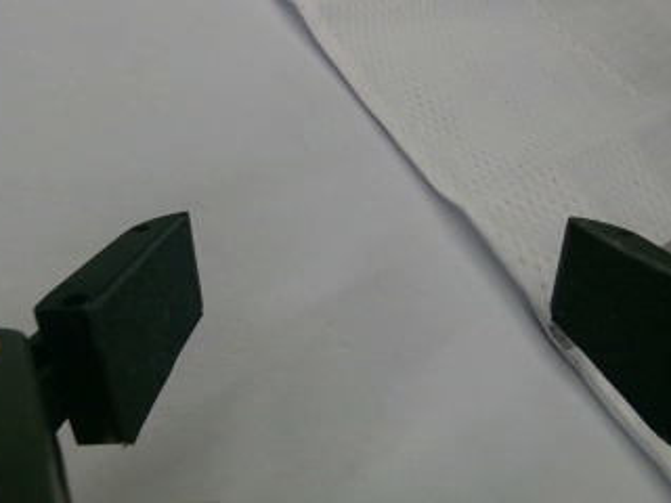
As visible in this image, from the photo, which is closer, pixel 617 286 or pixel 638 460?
pixel 617 286

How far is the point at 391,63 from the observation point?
10.19 inches

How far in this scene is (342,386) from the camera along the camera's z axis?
0.156 m

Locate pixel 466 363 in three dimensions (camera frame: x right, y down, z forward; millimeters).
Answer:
(50, 42, 170)

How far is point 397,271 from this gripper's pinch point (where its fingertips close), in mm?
76

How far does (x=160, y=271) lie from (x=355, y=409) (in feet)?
0.299

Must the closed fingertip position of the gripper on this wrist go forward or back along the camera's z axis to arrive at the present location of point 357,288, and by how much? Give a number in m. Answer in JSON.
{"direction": "forward", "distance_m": 0.067}

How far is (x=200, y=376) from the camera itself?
0.487 ft

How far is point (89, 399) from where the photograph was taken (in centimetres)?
7.2

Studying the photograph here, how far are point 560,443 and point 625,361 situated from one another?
0.095 meters

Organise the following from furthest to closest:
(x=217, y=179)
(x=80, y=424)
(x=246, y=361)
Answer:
(x=217, y=179) → (x=246, y=361) → (x=80, y=424)

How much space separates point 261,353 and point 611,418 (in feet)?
0.445

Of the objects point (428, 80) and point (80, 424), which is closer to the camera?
point (80, 424)

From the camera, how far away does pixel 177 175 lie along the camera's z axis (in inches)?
7.38

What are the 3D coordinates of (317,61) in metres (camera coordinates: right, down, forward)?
(-0.009, -0.103, 0.246)

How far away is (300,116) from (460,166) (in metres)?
0.082

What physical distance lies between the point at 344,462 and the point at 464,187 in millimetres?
137

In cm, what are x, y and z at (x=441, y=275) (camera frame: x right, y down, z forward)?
(4.4, 1.0, 18.9)

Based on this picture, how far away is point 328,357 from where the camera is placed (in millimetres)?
160

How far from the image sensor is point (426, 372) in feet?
0.542

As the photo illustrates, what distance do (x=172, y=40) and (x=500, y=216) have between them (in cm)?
18.4

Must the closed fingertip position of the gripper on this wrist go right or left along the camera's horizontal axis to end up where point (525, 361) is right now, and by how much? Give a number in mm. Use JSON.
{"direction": "right", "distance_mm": 62}

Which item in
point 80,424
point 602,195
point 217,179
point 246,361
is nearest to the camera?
point 80,424

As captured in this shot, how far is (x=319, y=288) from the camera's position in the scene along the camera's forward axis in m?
0.174

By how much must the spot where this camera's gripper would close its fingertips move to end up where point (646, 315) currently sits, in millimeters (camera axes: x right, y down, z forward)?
(43, 9, -32)

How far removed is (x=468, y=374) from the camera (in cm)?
16.8
